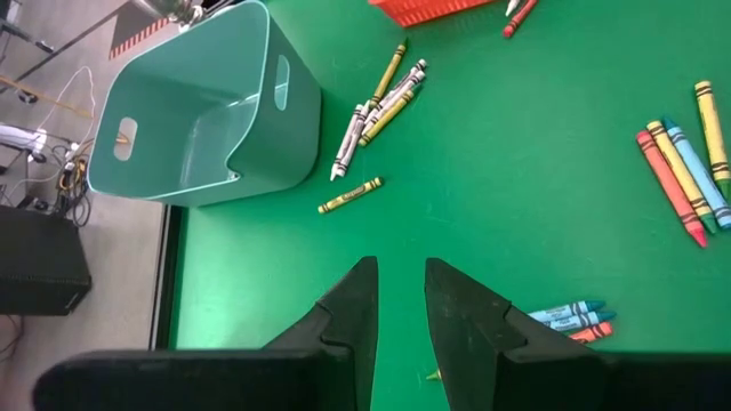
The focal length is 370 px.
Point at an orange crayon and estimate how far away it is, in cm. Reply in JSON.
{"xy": [689, 217], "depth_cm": 25.1}
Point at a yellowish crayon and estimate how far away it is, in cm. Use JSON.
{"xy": [371, 184], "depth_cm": 38.2}
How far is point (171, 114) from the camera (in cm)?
53.3
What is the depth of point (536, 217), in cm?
30.4
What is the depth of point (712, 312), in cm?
23.8
